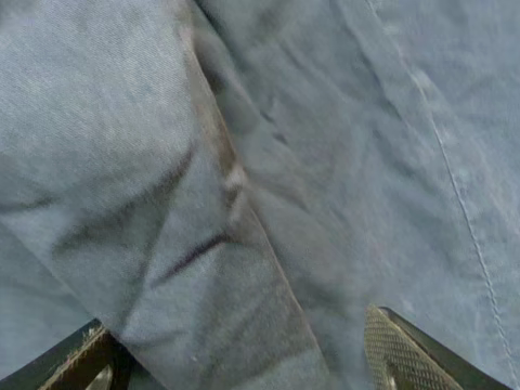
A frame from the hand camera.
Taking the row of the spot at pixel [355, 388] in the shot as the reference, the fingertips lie above it.
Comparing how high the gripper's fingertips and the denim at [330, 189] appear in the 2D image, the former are lower.
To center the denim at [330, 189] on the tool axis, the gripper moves 3cm to the right and 2cm up.
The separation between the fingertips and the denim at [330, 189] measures 5cm.
